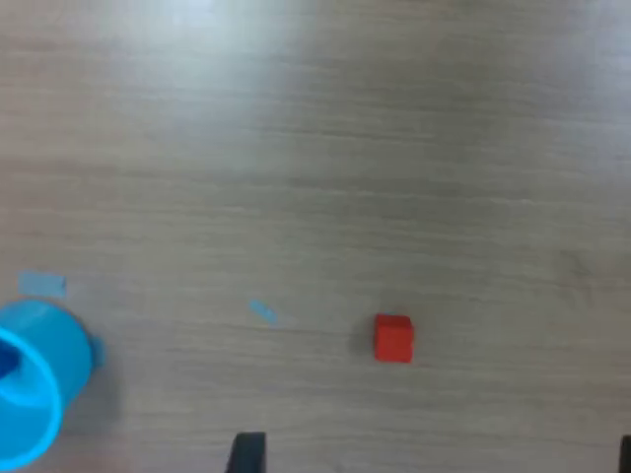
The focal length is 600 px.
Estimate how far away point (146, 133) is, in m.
0.413
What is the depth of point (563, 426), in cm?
45.2
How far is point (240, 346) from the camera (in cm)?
44.5
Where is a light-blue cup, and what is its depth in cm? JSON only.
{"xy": [44, 344], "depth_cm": 38.7}
